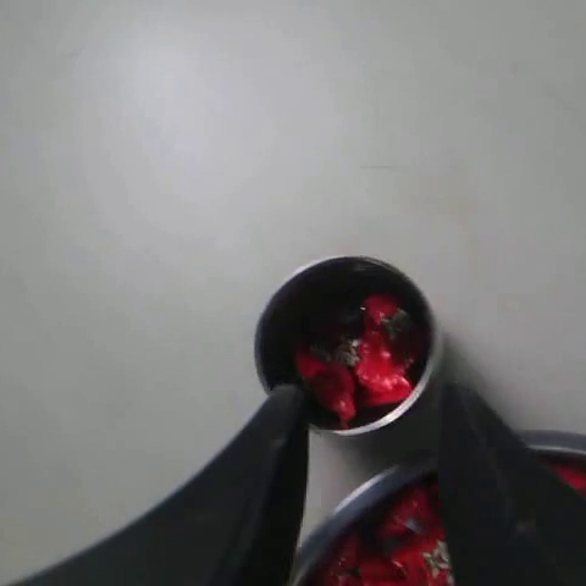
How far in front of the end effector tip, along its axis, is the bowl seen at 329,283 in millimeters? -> ~120 millimeters
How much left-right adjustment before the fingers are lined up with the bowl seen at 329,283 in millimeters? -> 17 millimeters left
